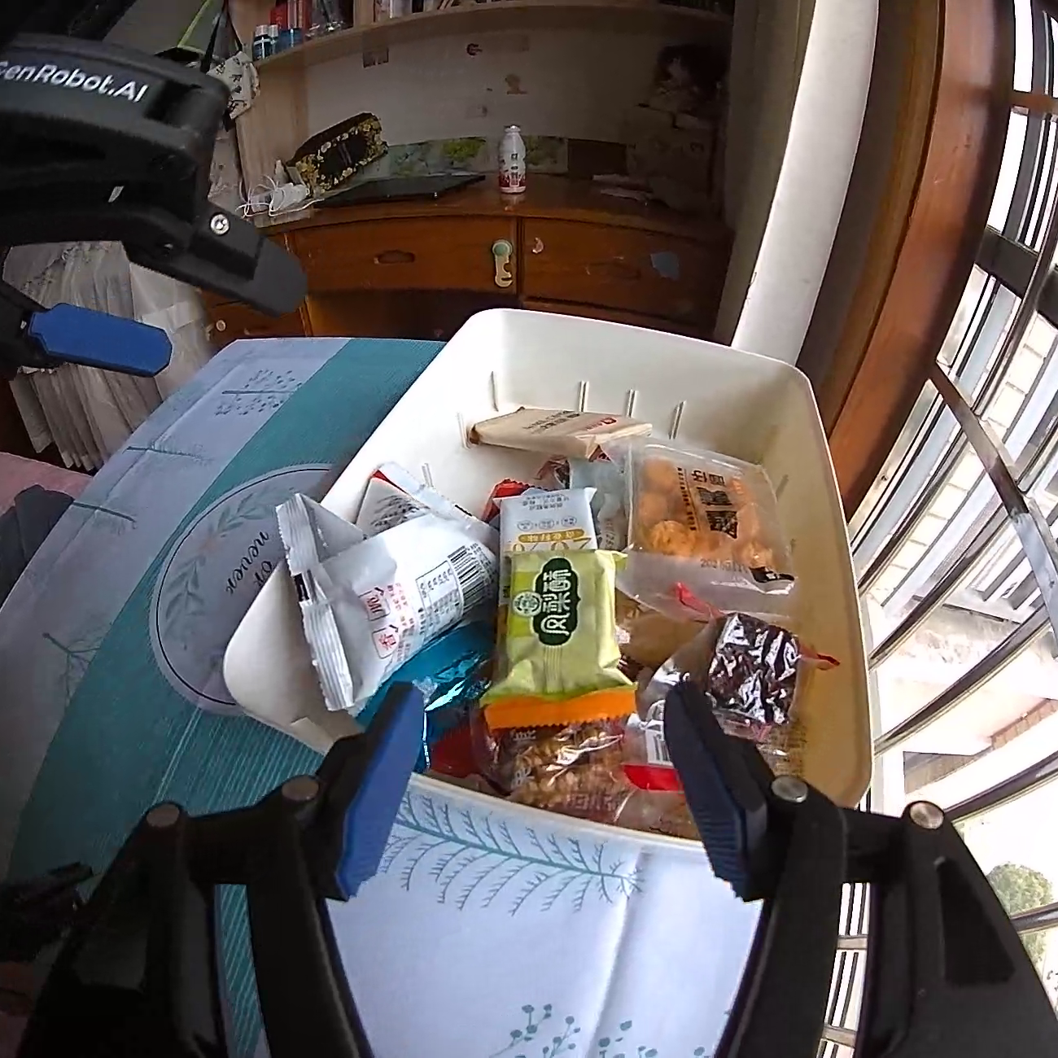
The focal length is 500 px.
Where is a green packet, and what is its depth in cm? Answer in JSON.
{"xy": [557, 666], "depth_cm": 16.0}
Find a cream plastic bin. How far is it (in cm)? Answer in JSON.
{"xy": [733, 402], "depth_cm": 34.5}
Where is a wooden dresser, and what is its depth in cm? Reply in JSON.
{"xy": [394, 269], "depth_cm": 80.9}
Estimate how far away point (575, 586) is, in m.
0.18
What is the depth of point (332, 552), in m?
0.19
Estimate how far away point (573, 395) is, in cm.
38.1
